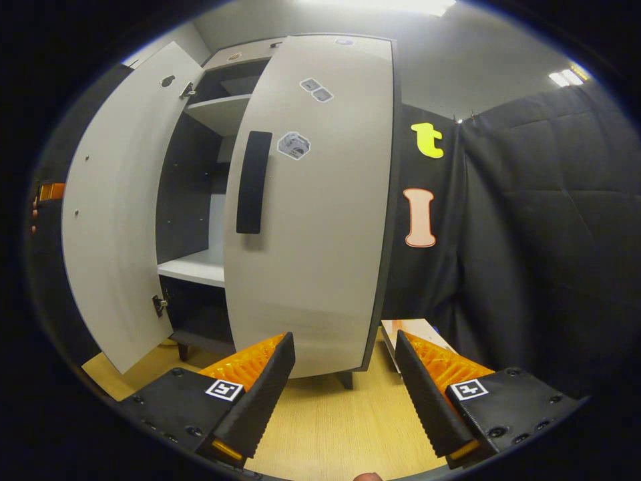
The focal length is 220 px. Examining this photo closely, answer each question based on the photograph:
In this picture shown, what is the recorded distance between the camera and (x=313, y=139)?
290 mm

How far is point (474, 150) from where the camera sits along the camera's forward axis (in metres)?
0.82

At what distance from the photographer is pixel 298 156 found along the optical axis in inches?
11.42

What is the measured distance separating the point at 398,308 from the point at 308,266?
0.76m

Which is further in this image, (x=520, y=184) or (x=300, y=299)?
(x=520, y=184)

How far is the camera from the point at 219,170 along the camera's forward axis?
0.62 metres

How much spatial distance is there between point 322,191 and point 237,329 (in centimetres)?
29.1

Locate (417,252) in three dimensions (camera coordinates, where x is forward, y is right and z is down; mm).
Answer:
(893, 441, 60)

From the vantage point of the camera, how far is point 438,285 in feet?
3.08

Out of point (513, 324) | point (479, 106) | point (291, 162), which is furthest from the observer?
point (479, 106)

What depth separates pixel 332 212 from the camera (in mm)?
316

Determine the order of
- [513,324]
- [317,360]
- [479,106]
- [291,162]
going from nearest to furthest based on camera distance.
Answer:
1. [291,162]
2. [317,360]
3. [513,324]
4. [479,106]

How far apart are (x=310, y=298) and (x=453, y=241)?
2.988 ft

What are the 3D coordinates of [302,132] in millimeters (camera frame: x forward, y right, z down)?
(284, -32, -185)

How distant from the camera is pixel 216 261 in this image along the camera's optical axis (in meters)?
0.53

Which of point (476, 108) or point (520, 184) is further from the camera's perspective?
point (476, 108)

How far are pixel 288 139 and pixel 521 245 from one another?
0.91 meters

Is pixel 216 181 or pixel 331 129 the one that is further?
pixel 216 181

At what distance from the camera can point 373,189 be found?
32.6 cm

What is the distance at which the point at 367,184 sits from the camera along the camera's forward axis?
321mm

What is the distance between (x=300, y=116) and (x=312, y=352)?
0.46m

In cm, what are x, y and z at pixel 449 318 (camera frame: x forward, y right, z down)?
(88.7, 66.3, 46.7)

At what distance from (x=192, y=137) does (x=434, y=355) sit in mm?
686
